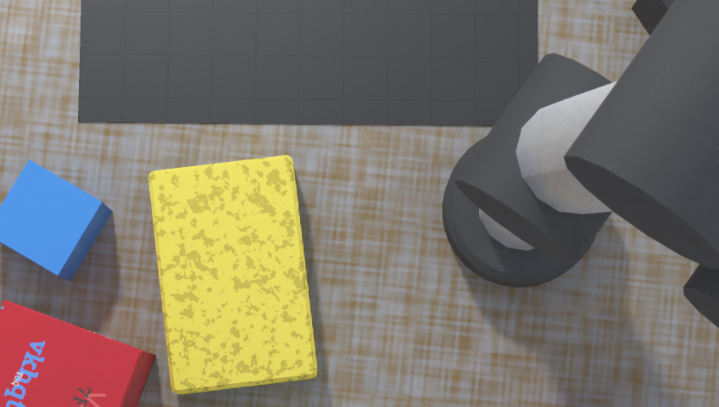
What is the distance between the camera and the block @ x=51, y=220 in centimetres? Roughly is fine. Tell me briefly.
=> The block @ x=51, y=220 appears at a camera distance of 93 cm.
Checking: how far is the sponge @ x=232, y=275 from my camera right now in centimetres? Roughly is fine. Tell me briefly.
=> The sponge @ x=232, y=275 is at a depth of 94 cm.
What depth does the camera see the spot at x=695, y=317 at in centimetres? Roughly is fine. Use a full sentence.
=> Along the camera's viewing axis, the spot at x=695, y=317 is 97 cm out.
What's the camera's distance to the spot at x=133, y=103 in centimetres? Roughly is fine. Use a full sentence.
=> Along the camera's viewing axis, the spot at x=133, y=103 is 98 cm out.
Tell me the distance from the viewpoint to the spot at x=290, y=365. Answer in centimetres. Roughly is fine. Use a full sentence.
=> The z-distance from the camera to the spot at x=290, y=365 is 94 cm.
I want to know how far the spot at x=238, y=290 is from the camera. Answer in centimetres. Roughly is fine. Use a full sentence.
=> By my estimate, the spot at x=238, y=290 is 94 cm from the camera.
